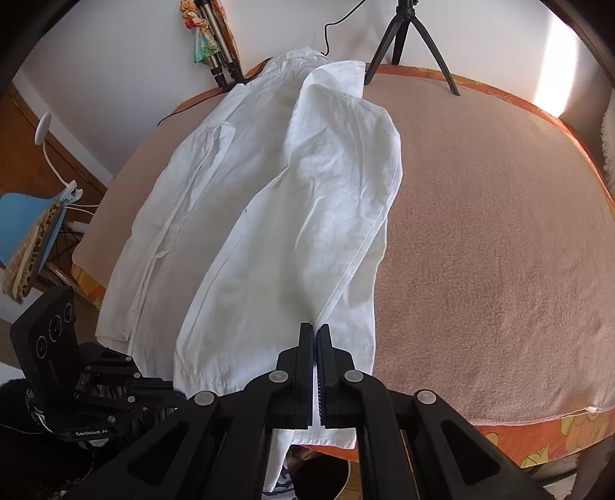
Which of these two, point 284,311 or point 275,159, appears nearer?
point 284,311

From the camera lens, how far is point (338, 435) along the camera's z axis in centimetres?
12.5

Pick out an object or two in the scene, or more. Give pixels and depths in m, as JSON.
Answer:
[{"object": "table", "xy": [499, 230], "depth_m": 0.177}]

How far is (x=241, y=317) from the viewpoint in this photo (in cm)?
18.6

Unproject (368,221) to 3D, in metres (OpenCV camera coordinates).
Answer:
(0.046, -0.035, 0.181)

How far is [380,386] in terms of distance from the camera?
0.238ft

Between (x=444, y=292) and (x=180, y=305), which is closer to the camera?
(x=444, y=292)

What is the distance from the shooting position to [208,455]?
0.048 metres

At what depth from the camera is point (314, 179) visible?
212 mm

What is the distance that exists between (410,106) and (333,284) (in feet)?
1.007

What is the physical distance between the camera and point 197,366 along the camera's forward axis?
0.184 m

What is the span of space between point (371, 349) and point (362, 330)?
16 millimetres

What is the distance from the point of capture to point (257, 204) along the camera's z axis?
22.8 centimetres

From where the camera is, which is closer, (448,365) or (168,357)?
(448,365)

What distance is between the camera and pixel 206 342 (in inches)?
7.52

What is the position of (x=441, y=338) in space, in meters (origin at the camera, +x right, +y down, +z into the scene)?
(0.102, 0.056, 0.158)

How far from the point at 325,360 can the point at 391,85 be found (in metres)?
0.437

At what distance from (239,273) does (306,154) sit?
14.3cm
